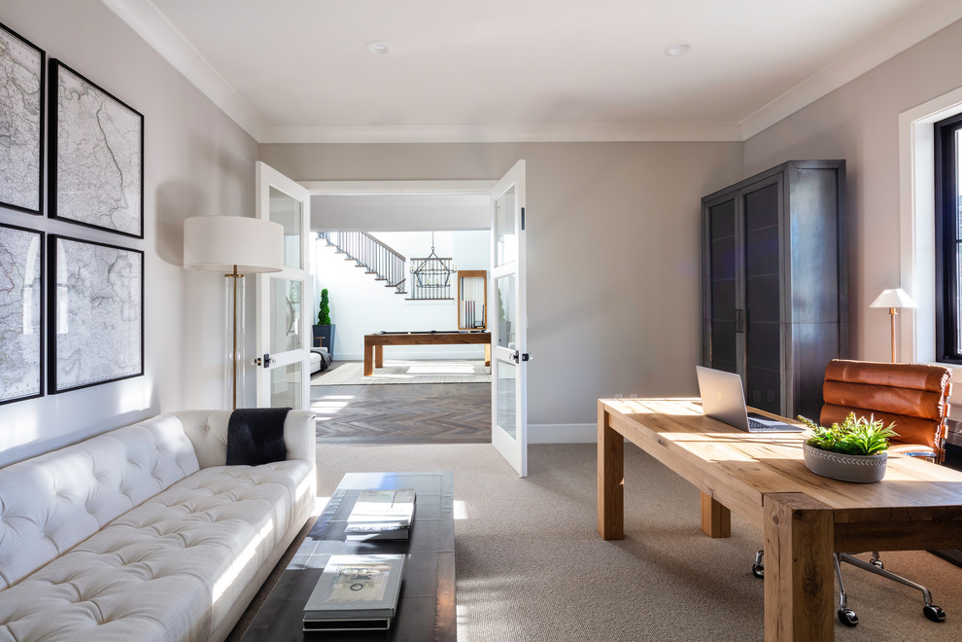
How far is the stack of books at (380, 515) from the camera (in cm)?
196.5
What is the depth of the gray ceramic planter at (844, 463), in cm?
138.2
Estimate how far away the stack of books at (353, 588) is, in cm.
135.5
